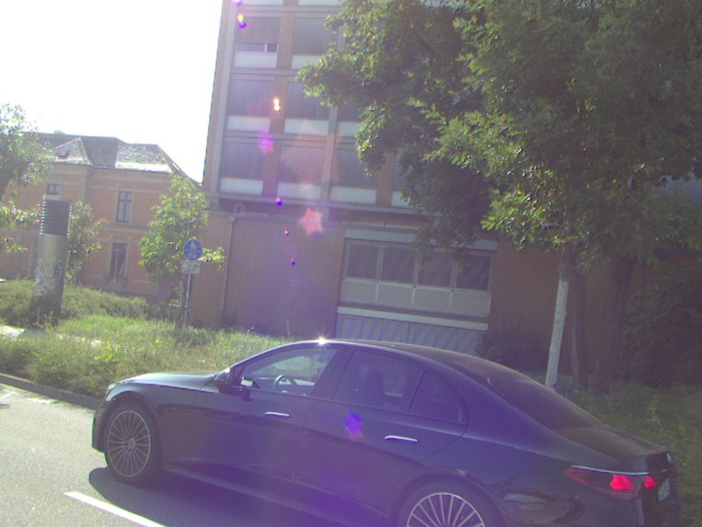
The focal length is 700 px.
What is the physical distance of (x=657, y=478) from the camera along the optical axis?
3945 mm

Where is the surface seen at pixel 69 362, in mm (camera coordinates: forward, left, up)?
(10831, 4489, -1506)

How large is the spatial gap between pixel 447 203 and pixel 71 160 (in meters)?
49.5

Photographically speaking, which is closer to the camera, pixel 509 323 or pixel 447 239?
pixel 447 239

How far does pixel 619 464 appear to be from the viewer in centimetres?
395

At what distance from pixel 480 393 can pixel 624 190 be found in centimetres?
281

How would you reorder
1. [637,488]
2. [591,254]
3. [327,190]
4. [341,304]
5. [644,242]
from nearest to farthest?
[637,488] → [644,242] → [591,254] → [341,304] → [327,190]

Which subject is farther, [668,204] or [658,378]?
[658,378]

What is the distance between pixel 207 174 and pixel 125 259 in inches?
670

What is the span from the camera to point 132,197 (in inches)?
2205

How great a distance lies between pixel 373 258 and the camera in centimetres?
2777

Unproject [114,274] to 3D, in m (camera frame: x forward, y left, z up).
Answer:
(61.28, 21.03, -0.90)

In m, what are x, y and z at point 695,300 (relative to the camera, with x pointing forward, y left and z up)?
(22.79, -10.79, -1.18)

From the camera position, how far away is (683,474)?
4.05 m

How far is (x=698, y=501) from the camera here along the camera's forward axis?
452 cm

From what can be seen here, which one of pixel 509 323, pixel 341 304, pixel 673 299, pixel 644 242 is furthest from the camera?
pixel 341 304

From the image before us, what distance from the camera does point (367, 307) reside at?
27.6m

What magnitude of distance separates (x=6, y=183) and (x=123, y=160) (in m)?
46.6

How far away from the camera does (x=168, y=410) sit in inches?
217

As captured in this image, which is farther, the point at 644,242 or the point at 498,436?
the point at 644,242

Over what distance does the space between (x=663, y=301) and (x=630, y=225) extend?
20195 mm

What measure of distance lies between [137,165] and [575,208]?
53.6 meters

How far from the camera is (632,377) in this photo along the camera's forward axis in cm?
2337
